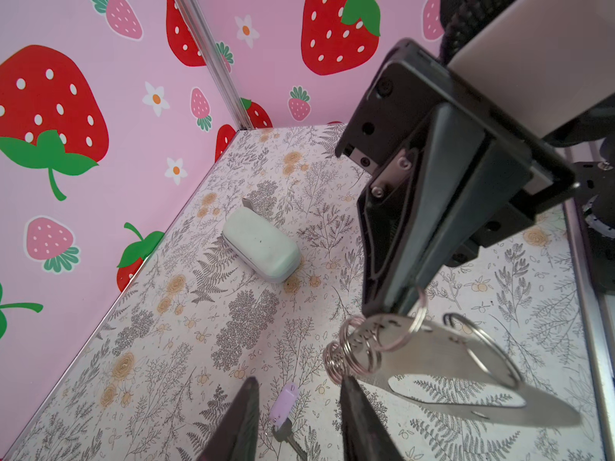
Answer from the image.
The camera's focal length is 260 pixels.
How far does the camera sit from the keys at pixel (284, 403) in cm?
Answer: 31.9
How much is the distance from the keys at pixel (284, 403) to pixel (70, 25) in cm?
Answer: 66.4
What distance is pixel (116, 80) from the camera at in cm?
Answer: 51.4
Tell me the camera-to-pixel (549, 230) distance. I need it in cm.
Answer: 36.0
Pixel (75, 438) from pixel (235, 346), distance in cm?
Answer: 27.2
